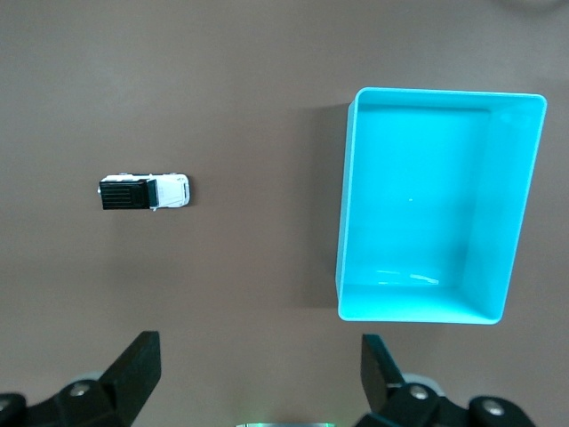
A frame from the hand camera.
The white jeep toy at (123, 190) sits 490 millimetres from the camera.
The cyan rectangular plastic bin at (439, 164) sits 542 millimetres from the camera.
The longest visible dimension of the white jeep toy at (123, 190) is 126 millimetres.
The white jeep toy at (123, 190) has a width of 49 millimetres.
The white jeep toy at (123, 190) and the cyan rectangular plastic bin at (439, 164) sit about 481 millimetres from each other.
